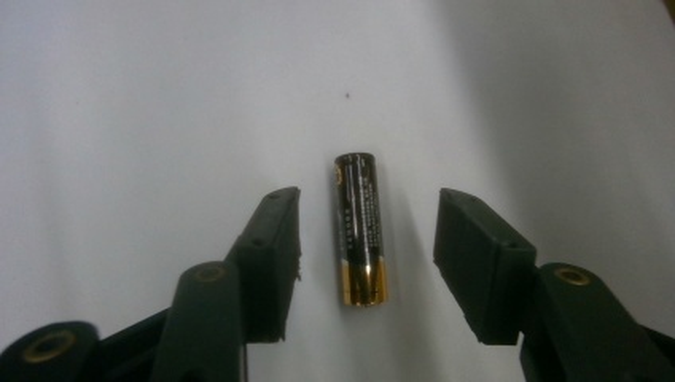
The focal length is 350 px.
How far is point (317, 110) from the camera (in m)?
0.130
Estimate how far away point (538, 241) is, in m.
0.123
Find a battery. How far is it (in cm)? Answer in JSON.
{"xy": [362, 229], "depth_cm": 11.0}
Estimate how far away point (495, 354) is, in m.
0.117
